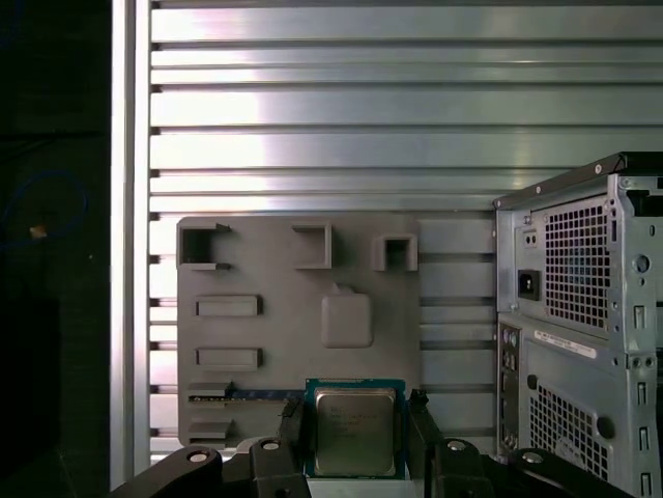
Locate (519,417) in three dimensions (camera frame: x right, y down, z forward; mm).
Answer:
(149, 128, 320)

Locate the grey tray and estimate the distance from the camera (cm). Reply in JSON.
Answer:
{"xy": [300, 311], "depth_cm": 37.0}

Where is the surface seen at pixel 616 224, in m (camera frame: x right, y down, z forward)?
(0.147, -0.015, 0.208)

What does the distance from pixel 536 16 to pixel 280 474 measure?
443mm

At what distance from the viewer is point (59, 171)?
4.089ft

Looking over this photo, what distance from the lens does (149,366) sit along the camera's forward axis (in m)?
0.379

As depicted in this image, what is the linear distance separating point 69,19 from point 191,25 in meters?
1.212

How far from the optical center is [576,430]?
0.809 ft

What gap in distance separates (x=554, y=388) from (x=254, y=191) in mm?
287

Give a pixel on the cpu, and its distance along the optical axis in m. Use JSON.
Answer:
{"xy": [354, 436], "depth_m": 0.150}

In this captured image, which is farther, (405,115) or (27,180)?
(27,180)

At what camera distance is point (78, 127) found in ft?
4.089

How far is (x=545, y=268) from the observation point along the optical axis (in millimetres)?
309

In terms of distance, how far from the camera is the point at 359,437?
150 mm

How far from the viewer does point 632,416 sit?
0.661ft

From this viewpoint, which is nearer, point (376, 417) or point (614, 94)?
point (376, 417)

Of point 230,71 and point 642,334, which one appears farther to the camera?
point 230,71

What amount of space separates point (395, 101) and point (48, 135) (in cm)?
128.6

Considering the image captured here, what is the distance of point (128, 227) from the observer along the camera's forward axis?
0.383 meters
